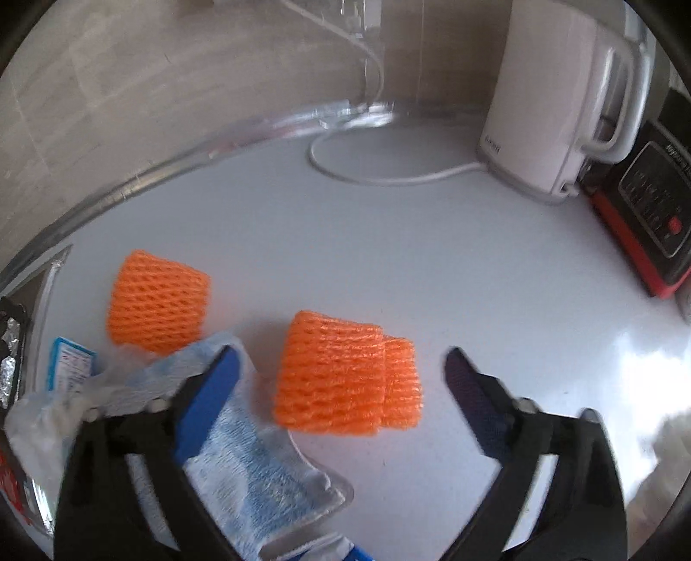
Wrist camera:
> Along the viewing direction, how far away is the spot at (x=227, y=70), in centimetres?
About 22.7 centimetres from the camera.
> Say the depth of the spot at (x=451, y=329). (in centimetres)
The spot at (x=451, y=329) sits about 16.8 centimetres away.
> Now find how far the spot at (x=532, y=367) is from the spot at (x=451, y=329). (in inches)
Around 2.8 inches, point to point.
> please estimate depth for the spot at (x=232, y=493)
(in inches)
It's about 4.0 inches away.
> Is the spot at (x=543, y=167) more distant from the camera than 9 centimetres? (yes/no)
Yes.
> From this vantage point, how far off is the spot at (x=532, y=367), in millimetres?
It's roughly 146 millimetres from the lens.
